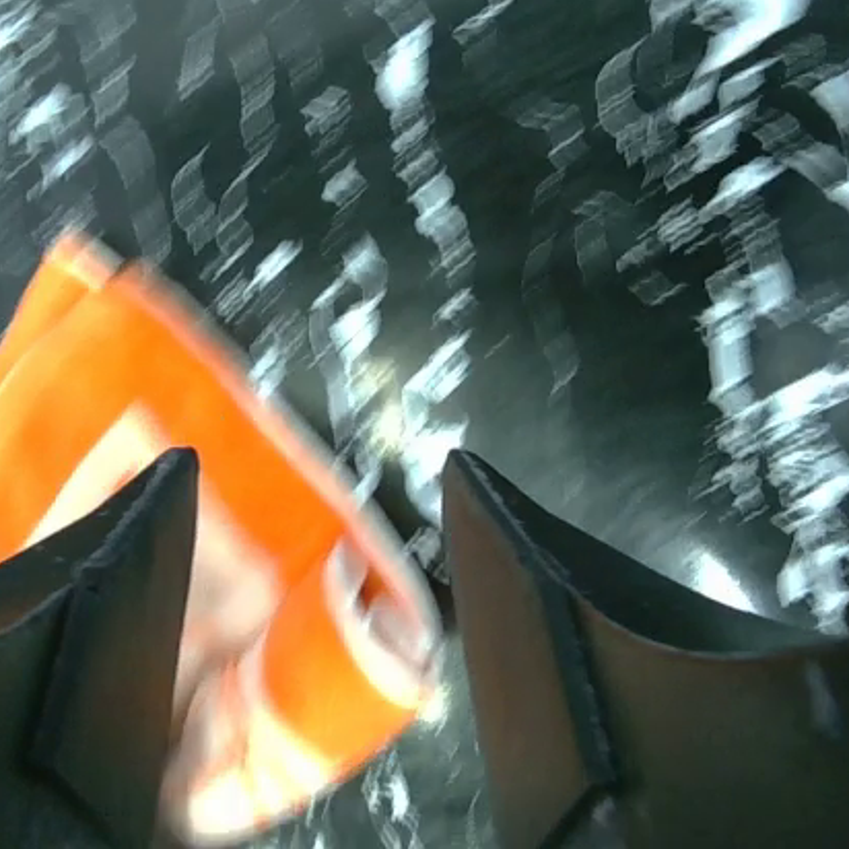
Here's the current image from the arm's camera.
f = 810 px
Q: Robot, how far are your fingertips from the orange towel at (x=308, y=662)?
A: The gap is 177 millimeters.
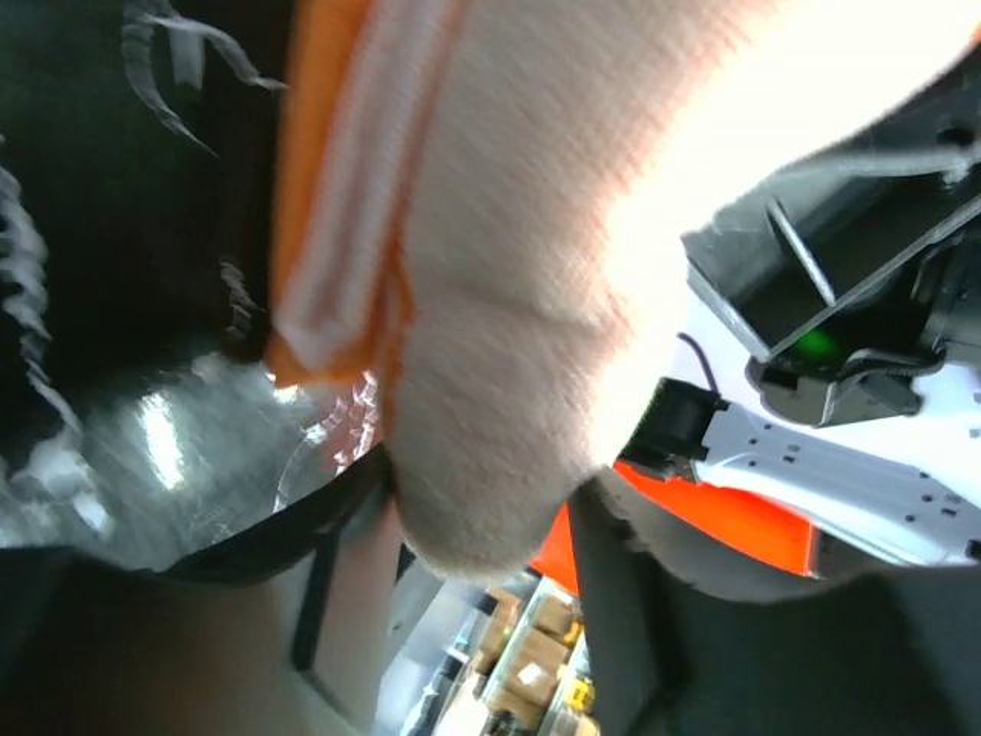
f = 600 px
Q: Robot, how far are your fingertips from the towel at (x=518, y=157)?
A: The gap is 77 millimeters.
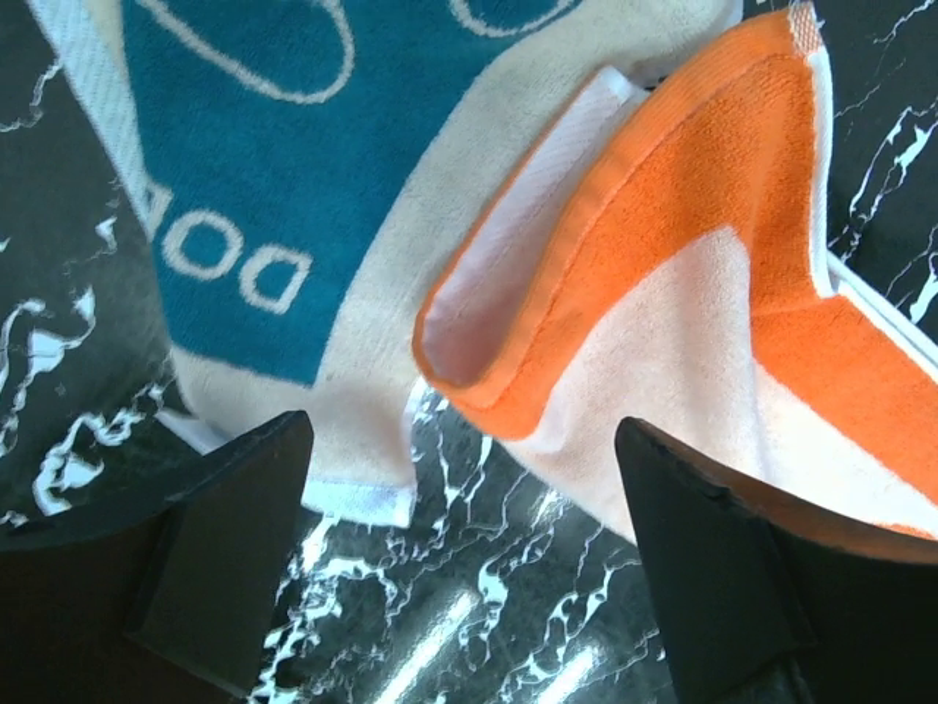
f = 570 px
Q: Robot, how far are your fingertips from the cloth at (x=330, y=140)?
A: The gap is 116 millimeters.
